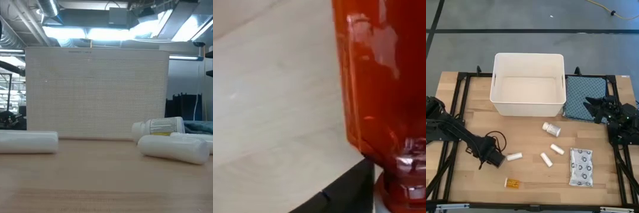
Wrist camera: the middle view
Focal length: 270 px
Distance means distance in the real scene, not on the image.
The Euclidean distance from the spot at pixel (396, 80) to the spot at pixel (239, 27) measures 3 inches.
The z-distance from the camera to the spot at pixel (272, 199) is 6 inches.
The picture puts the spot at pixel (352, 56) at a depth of 3 inches.
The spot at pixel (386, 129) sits 3 inches from the camera.
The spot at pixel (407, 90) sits 3 inches from the camera.
